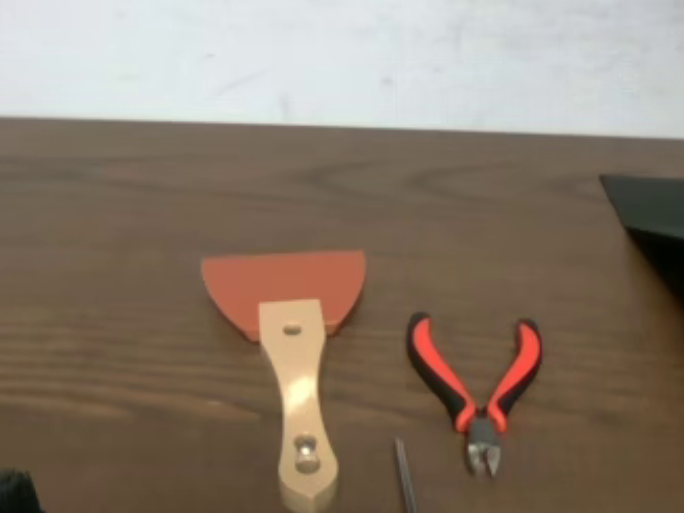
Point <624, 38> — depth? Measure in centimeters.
56.1 centimeters
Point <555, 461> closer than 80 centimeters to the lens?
yep
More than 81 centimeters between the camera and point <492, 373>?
nope
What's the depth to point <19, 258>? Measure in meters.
0.442 meters
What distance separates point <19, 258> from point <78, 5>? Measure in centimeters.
24.7 centimeters
